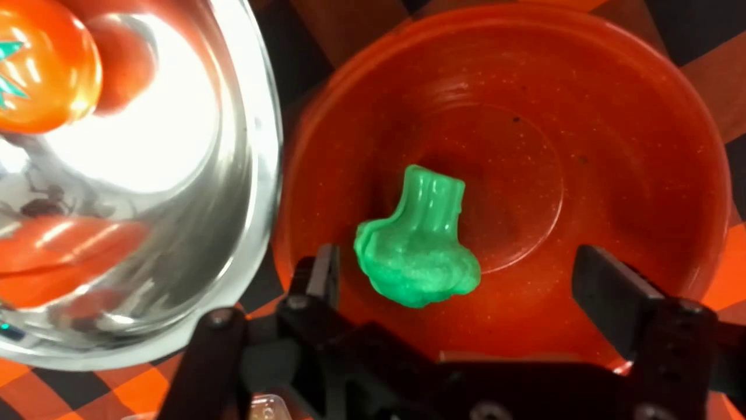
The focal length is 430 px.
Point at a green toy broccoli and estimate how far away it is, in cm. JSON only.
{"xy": [419, 250], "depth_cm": 17.5}
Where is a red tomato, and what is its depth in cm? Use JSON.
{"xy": [47, 70], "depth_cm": 17.2}
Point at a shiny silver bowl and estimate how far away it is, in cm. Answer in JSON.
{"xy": [256, 145], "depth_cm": 13.3}
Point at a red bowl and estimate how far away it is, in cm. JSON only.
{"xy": [634, 117], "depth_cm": 15.2}
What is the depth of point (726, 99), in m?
0.179
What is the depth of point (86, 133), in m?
0.214
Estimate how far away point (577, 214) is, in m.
0.196
